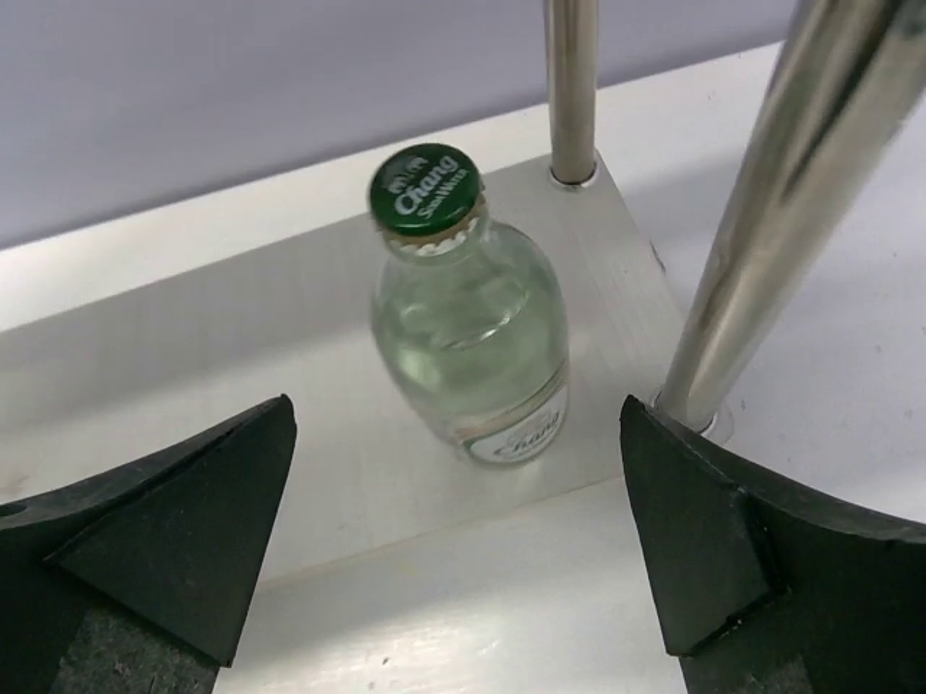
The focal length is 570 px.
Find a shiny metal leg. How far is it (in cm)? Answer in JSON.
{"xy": [573, 107], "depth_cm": 28.2}
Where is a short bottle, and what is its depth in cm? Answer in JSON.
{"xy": [468, 314], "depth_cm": 15.5}
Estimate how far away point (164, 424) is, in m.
0.310
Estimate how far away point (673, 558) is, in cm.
10.8
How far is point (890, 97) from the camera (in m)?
0.097
